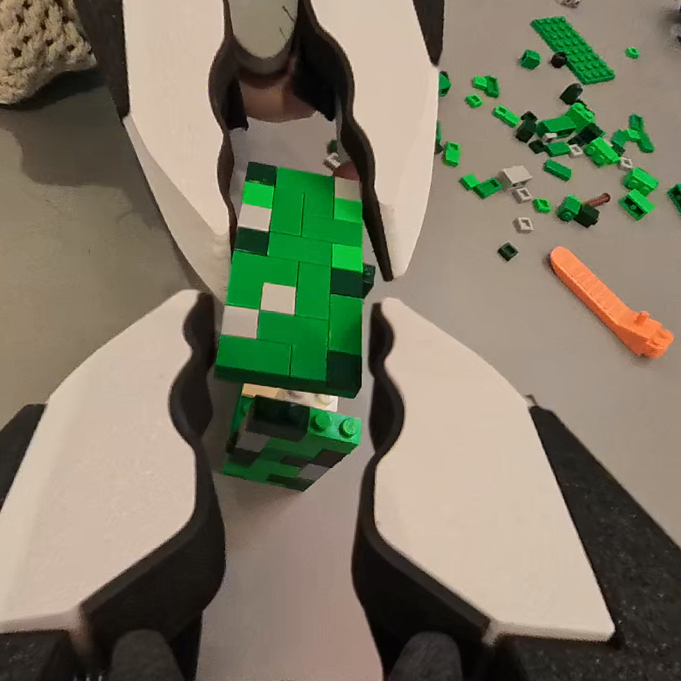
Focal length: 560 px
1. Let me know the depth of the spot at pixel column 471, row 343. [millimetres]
269 millimeters
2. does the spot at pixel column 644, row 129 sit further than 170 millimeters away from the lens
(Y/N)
Y
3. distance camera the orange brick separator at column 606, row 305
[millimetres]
303 millimeters
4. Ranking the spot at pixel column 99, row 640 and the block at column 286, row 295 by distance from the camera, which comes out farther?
The block at column 286, row 295
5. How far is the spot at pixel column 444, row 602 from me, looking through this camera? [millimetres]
66 millimeters
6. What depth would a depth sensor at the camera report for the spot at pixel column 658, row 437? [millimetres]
280 millimeters
